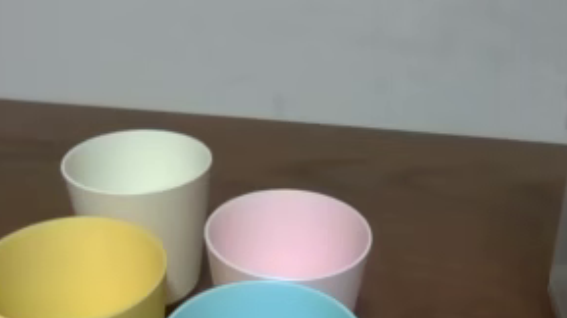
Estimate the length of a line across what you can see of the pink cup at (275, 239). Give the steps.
Real size ~ 7.6 cm
Edge pixels: (207, 227), (365, 256)
Size in pixels = sqrt((365 - 207)**2 + (256 - 227)**2) = 161 px
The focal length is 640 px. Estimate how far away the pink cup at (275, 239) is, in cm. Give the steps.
Distance = focal length * real size / size in pixels = 640 * 7.6 / 161 = 30.2 cm
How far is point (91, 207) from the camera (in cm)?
31.5
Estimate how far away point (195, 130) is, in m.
0.580
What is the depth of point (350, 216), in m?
0.313
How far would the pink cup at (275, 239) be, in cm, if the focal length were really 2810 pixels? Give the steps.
Distance = focal length * real size / size in pixels = 2810 * 7.6 / 161 = 132.6 cm
